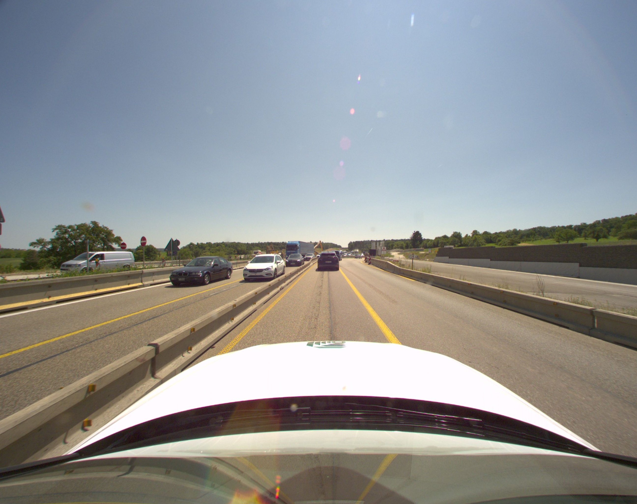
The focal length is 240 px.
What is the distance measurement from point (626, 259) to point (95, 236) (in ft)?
310

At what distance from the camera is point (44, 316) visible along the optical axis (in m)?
6.35

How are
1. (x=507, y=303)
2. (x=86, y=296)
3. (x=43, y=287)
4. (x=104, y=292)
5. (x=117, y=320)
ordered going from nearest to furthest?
1. (x=117, y=320)
2. (x=507, y=303)
3. (x=43, y=287)
4. (x=86, y=296)
5. (x=104, y=292)

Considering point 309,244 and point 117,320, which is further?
point 309,244

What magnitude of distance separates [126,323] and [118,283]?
6.28m

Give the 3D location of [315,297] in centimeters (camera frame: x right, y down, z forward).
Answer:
(-26, 157, 807)

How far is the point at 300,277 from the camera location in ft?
47.8

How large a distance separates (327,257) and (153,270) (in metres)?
11.3

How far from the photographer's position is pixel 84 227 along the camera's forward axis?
180 feet

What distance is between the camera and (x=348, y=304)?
6.85 meters

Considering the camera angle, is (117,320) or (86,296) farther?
(86,296)

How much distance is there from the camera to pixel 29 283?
23.4ft

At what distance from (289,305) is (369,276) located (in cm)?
839

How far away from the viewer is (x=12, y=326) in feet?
17.5

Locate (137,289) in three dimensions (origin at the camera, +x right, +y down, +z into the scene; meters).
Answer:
(-8.40, 1.73, 10.79)

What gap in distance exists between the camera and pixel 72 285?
839 centimetres

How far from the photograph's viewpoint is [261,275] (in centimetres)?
1309

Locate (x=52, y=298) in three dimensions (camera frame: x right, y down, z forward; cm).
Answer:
(-878, 152, 774)

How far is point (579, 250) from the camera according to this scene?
1438 inches

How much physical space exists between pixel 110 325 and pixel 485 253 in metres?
69.9

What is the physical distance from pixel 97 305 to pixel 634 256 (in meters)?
51.3

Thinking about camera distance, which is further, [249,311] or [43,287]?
[43,287]

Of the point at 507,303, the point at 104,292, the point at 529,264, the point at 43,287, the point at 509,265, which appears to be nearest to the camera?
the point at 507,303
